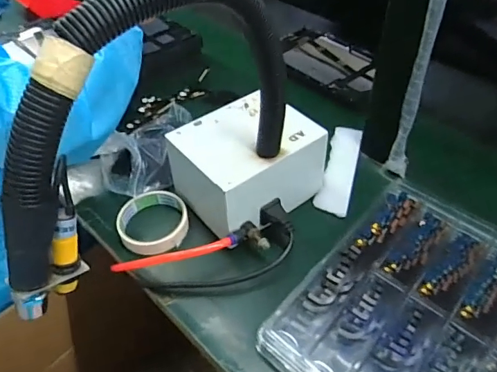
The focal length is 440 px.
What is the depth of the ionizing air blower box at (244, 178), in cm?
56.1
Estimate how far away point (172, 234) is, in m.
0.54
